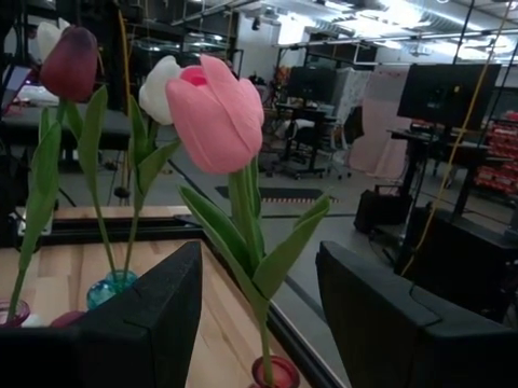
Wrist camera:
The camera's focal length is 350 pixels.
[request] Fingertips to the dark red tulip located at (69, 66): how far?
[reply] About 17.9 centimeters
[request] Fingertips to the red vase located at (281, 365): how far?
[reply] About 20.6 centimeters
[request] Fingertips to the broad green leaf located at (225, 237): how far?
[reply] About 7.8 centimeters
